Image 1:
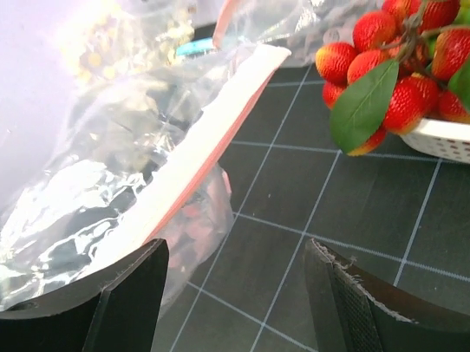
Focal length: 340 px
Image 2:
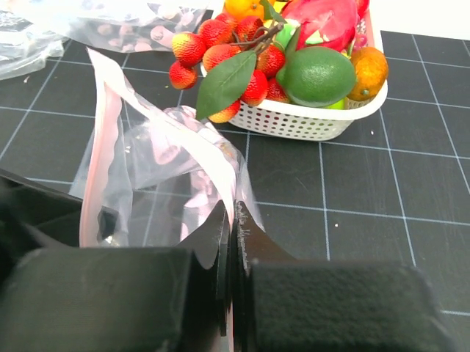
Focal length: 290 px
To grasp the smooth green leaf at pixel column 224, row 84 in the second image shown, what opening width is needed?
4.0 cm, roughly.
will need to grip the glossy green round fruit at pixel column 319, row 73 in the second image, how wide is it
It's about 7.4 cm across.
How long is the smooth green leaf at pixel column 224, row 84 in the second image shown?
7.8 cm, roughly.
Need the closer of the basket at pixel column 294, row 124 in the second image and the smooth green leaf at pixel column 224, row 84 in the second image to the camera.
The smooth green leaf is closer.
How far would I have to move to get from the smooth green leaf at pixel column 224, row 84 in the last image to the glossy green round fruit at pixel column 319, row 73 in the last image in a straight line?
It comes to 9.9 cm.
